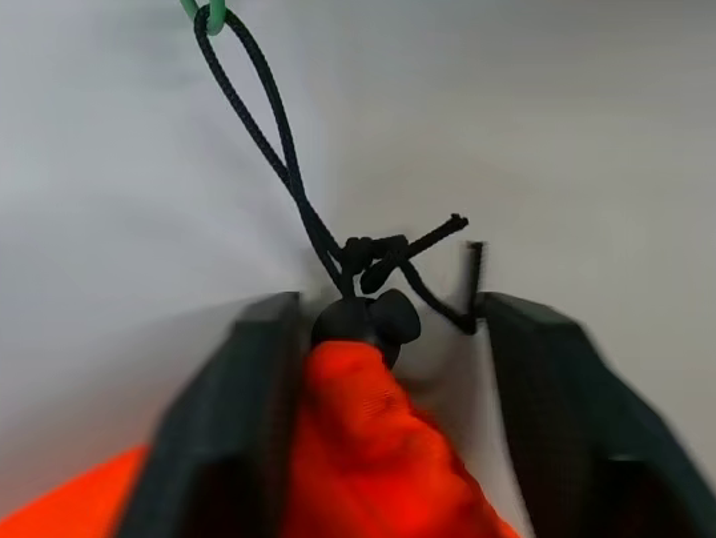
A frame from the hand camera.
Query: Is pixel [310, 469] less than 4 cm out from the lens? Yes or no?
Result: no
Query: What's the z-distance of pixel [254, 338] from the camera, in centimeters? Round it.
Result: Close to 9 cm.
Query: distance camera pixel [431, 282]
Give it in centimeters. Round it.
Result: That's 11 cm.
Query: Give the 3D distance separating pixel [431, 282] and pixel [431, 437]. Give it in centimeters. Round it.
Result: Around 4 cm.
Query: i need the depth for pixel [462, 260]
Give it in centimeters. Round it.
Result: I'd estimate 11 cm.
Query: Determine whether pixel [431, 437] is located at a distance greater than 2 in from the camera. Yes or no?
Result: yes
